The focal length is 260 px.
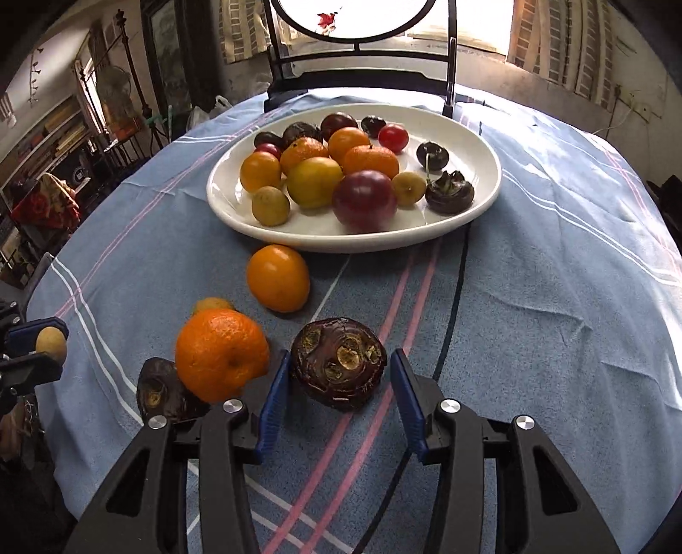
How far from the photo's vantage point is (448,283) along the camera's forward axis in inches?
5.87

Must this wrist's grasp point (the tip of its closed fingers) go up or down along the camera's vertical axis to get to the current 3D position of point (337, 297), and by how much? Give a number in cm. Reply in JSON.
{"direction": "up", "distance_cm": 3.2}

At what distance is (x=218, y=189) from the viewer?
18.8 cm

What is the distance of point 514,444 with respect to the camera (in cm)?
5.6

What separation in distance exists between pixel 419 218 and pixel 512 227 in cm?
7.5

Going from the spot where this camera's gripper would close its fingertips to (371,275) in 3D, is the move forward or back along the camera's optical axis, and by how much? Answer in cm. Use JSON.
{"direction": "forward", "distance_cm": 2.9}

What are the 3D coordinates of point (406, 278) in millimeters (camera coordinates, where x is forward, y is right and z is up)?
(154, 38, 7)

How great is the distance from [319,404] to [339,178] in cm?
14.4

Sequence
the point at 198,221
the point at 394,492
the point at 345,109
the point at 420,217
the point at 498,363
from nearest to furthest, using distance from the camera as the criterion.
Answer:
the point at 394,492
the point at 498,363
the point at 420,217
the point at 198,221
the point at 345,109

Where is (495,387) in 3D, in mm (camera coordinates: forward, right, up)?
(106, 74, -47)

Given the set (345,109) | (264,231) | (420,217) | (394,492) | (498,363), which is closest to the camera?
(394,492)

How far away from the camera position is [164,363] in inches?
4.40

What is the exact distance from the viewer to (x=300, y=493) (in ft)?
0.30

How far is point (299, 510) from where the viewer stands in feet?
0.28

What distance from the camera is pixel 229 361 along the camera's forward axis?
0.323ft

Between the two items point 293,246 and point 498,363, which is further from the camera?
point 293,246

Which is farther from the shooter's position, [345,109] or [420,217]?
[345,109]

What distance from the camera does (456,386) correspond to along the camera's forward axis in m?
0.11

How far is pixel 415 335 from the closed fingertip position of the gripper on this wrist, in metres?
0.04

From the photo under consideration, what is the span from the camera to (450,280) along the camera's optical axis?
150mm

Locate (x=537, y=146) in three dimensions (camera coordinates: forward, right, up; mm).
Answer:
(273, 298, 219)

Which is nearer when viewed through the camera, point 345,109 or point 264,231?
point 264,231

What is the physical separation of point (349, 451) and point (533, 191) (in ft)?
0.91

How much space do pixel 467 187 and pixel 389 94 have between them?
1.331 ft

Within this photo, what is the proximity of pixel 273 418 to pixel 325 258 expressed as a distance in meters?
0.11

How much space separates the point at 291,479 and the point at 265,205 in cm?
16.4

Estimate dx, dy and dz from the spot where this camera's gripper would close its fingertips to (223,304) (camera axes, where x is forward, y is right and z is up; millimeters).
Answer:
(4, -66, 28)
